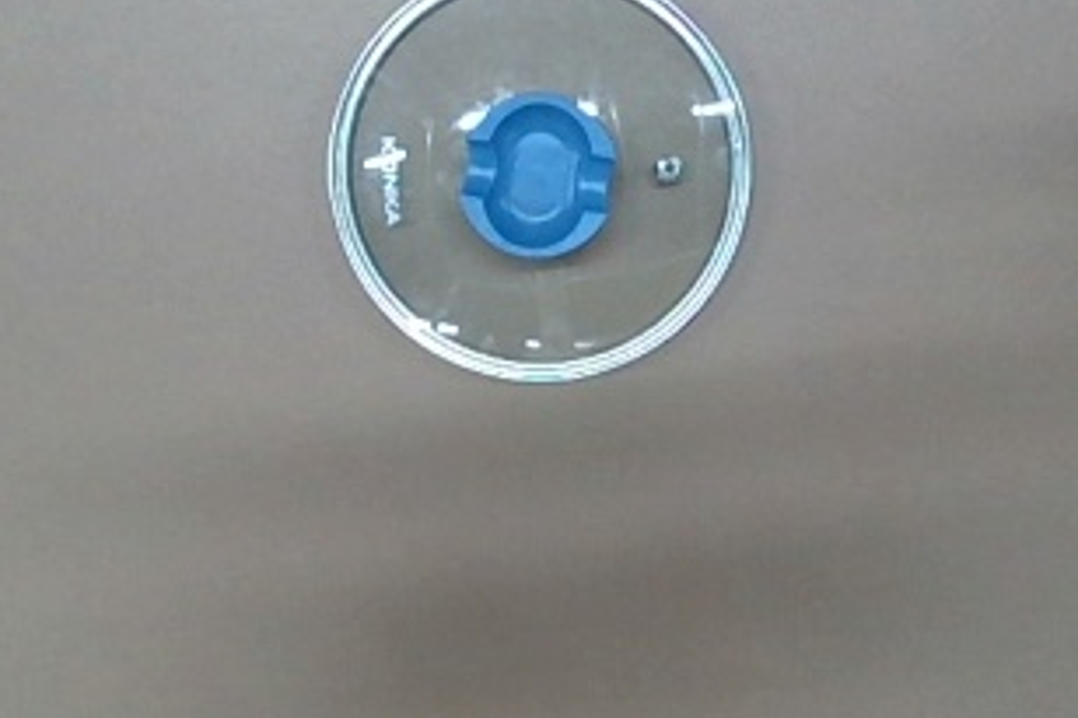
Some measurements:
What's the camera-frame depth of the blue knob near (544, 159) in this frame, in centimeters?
50.6 cm or so.
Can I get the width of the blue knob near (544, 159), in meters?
I'd put it at 0.055 m.
